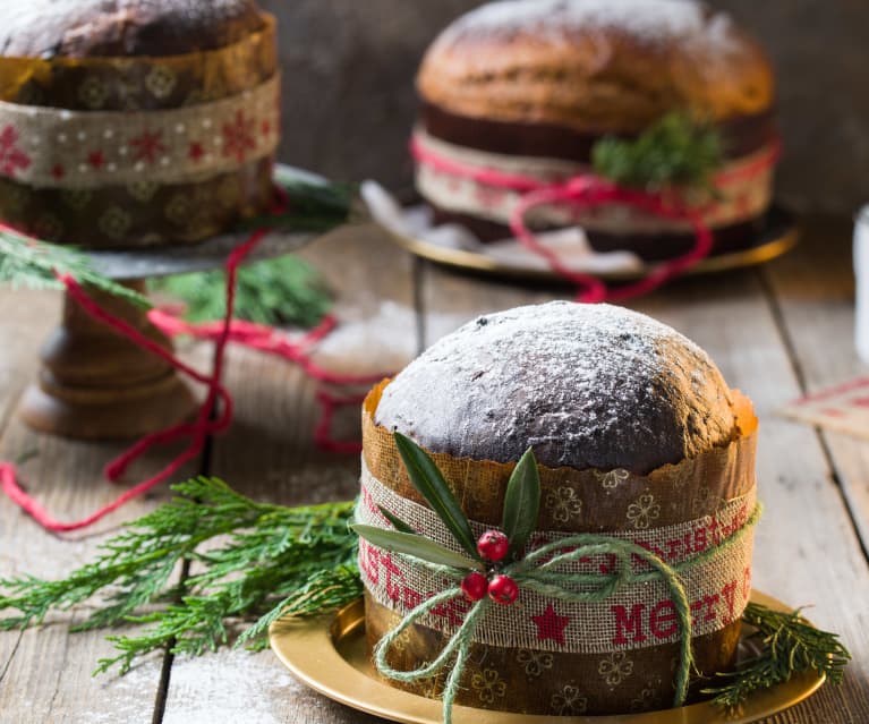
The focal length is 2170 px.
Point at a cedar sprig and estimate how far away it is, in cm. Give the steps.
Location: (255, 292)
Opposite edges: (151, 286), (330, 297)
Size in pixels = √((330 - 151)² + (297 - 286)²) = 179 px
Real size ≈ 10.7 cm
Depth = focal length × real size / size in pixels = 2170 × 10.7 / 179 = 129.7 cm
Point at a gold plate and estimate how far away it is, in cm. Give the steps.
Location: (486, 264)
Opposite edges: (398, 244), (795, 244)
Size in pixels = 795 - 398 = 397 px
Real size ≈ 24.8 cm
Depth = focal length × real size / size in pixels = 2170 × 24.8 / 397 = 135.6 cm
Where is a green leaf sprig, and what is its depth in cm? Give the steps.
Location: (453, 512)
Opposite edges: (351, 526), (539, 505)
Size in pixels = √((539 - 351)² + (526 - 505)²) = 189 px
Real size ≈ 7.2 cm
Depth = focal length × real size / size in pixels = 2170 × 7.2 / 189 = 82.7 cm
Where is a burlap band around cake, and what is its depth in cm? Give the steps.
Location: (550, 631)
Opposite edges: (366, 590), (750, 570)
Size in pixels = √((750 - 366)² + (590 - 570)²) = 385 px
Real size ≈ 14.8 cm
Depth = focal length × real size / size in pixels = 2170 × 14.8 / 385 = 83.4 cm
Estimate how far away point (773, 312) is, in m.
1.308
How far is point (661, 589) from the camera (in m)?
0.834
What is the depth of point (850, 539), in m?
1.015
